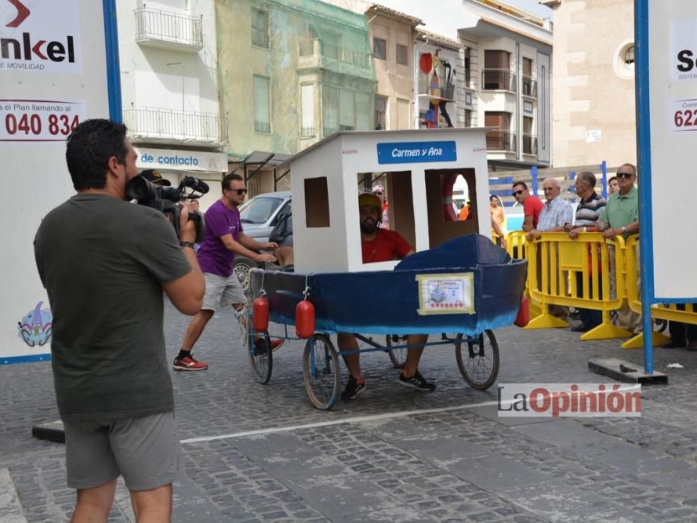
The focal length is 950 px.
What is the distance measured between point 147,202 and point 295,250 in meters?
4.82

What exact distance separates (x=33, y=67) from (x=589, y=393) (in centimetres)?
480

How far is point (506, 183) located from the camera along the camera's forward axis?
912 inches

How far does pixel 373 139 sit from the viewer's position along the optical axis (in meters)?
7.26

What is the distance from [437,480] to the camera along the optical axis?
5.33 m

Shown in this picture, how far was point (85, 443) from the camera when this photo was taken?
337 centimetres

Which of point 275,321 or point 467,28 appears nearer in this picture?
point 275,321

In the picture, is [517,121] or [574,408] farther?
[517,121]

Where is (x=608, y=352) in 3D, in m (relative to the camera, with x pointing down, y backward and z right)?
(0.94, -9.85, 2.70)

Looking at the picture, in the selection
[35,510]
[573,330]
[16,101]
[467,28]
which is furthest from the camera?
[467,28]

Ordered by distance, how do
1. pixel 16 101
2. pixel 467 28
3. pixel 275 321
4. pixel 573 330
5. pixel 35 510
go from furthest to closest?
pixel 467 28, pixel 573 330, pixel 275 321, pixel 16 101, pixel 35 510

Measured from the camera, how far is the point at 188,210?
4.13 meters

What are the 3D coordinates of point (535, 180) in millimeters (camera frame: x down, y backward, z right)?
(-1823, -21429, 4212)

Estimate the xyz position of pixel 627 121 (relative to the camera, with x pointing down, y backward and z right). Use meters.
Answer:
(-3.77, -25.52, 7.50)

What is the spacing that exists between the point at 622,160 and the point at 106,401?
24577mm

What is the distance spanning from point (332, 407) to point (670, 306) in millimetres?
4215

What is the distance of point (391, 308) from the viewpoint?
6.83 metres

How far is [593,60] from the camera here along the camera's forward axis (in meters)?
25.9

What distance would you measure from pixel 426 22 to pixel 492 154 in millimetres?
8539

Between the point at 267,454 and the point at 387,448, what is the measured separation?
0.76 m

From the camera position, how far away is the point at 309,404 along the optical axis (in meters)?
7.56

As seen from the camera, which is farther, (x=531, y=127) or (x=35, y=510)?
(x=531, y=127)

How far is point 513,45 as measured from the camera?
56.6m
